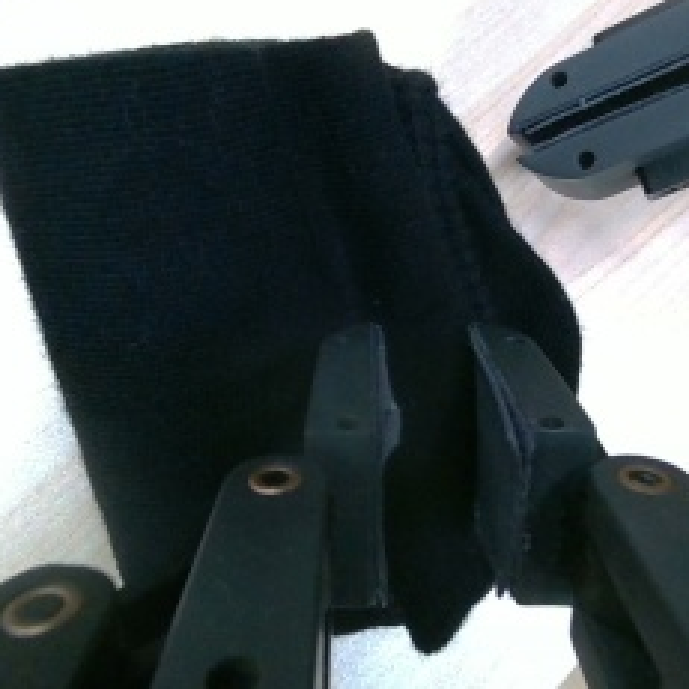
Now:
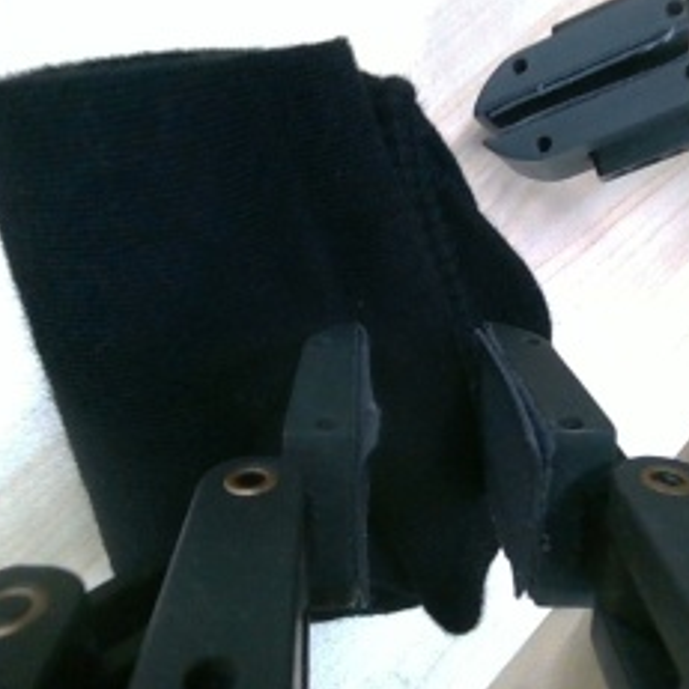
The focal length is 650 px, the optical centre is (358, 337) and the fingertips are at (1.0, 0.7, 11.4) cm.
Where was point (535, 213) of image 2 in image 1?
[571, 228]
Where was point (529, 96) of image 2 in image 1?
[570, 111]
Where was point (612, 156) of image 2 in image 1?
[662, 172]
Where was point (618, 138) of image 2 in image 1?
[669, 152]
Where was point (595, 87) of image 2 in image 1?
[643, 97]
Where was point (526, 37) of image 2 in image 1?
[564, 37]
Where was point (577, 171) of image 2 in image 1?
[621, 189]
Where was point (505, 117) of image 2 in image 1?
[542, 134]
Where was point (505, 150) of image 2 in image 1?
[541, 168]
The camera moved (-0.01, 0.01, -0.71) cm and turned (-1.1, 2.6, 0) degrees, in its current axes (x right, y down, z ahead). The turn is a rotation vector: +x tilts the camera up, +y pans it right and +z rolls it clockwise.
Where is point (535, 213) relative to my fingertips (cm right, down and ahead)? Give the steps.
Same point in image 1: (571, 228)
Lens distortion: small
Corrected for the turn = (571, 228) rotated by (1.1, -2.6, 0) degrees = (539, 217)
Shift in x = 539 − 535 = 4 px, too small to triangulate
Depth by eye ≈ 15.6 cm
Right of the camera = (x − centre x) × depth / focal length = (535 − 358) × 15.6 / 650 = 4.2 cm
Down from the camera = (y − centre y) × depth / focal length = (213 − 337) × 15.6 / 650 = -3.0 cm
Offset = (right, down, depth) − fingertips = (4.2, -3.0, 15.6) − (1.0, 0.7, 11.4) = (3.2, -3.7, 4.2) cm
If I closed now, would that point be between the fingertips? no
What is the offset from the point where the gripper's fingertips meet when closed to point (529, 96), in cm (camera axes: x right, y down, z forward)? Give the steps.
Same point in image 1: (570, 111)
Lens distortion: too large to triangulate
Depth by eye ≈ 12.2 cm
Right of the camera = (x − centre x) × depth / focal length = (529 − 358) × 12.2 / 650 = 3.2 cm
Down from the camera = (y − centre y) × depth / focal length = (96 − 337) × 12.2 / 650 = -4.5 cm
Offset = (right, down, depth) − fingertips = (3.2, -4.5, 12.2) − (1.0, 0.7, 11.4) = (2.2, -5.2, 0.8) cm
If I closed now, would that point be between the fingertips? no
